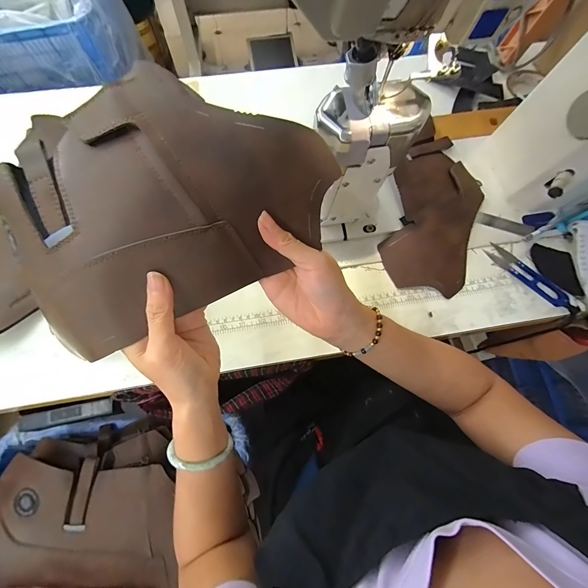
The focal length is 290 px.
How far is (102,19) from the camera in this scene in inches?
35.83

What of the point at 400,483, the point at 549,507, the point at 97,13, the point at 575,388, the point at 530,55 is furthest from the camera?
the point at 97,13

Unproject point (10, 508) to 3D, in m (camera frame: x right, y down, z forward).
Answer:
(-0.375, 0.284, 0.384)

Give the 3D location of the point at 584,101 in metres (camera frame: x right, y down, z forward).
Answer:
(0.310, -0.206, 0.309)

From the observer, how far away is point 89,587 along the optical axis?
1.291 ft

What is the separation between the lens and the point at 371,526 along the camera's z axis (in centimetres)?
21.4

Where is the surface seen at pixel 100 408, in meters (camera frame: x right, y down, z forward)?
(-0.247, 0.146, 0.371)

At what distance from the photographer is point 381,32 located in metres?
0.178

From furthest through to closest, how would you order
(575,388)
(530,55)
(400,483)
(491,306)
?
(575,388) → (530,55) → (491,306) → (400,483)

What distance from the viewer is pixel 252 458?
1.551 ft

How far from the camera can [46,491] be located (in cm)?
38.9

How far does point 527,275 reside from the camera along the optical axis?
0.397 m

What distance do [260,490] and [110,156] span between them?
0.476m

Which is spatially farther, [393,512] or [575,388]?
[575,388]

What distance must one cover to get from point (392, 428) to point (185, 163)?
0.318 meters

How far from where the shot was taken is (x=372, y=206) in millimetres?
398

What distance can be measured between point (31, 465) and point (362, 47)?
0.602 meters

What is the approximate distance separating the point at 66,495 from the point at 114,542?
0.089 m

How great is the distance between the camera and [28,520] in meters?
0.381

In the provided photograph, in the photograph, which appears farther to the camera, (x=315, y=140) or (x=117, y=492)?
(x=117, y=492)

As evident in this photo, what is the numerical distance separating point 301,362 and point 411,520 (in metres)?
0.190

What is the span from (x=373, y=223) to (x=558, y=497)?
1.073 feet

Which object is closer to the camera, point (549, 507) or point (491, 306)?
point (549, 507)
